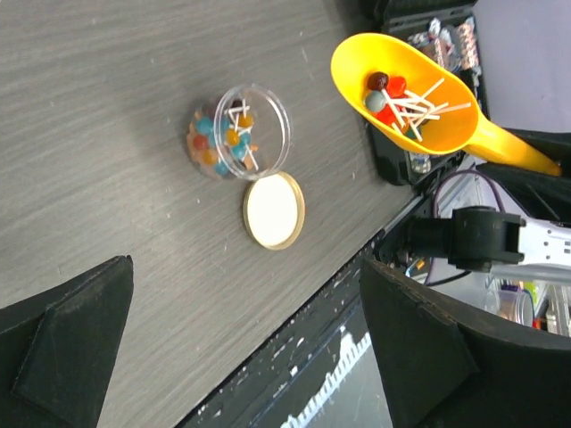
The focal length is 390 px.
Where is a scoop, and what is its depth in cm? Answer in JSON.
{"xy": [370, 53], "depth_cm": 25.8}
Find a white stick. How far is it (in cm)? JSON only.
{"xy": [389, 100], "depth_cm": 26.8}
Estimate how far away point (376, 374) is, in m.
0.561
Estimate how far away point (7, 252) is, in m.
0.267
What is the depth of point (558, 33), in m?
0.620
